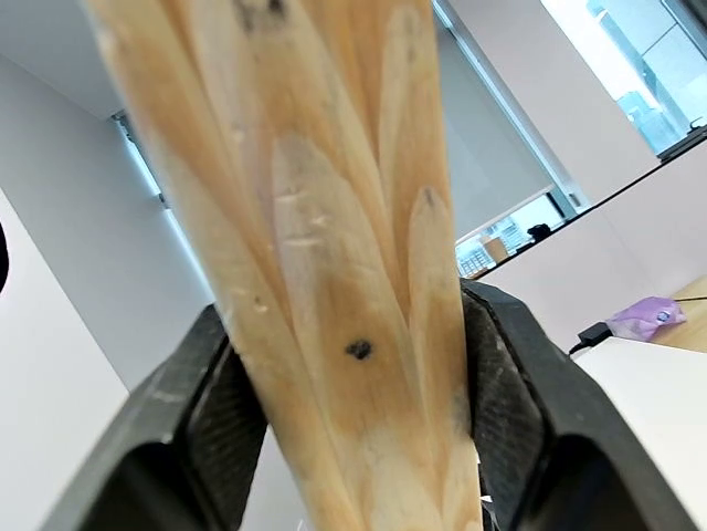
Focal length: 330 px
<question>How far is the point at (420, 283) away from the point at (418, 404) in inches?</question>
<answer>They're about 1.0 inches apart.</answer>
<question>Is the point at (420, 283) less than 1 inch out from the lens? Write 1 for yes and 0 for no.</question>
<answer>0</answer>
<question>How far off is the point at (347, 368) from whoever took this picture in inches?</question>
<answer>Its depth is about 2.5 inches.</answer>
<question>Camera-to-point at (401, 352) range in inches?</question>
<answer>Somewhere near 2.5 inches.</answer>
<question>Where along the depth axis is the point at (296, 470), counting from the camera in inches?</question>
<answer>About 2.8 inches from the camera.</answer>
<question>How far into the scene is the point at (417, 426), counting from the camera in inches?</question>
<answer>I'd estimate 2.7 inches.</answer>
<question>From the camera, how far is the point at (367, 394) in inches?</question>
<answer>Estimated at 2.6 inches.</answer>
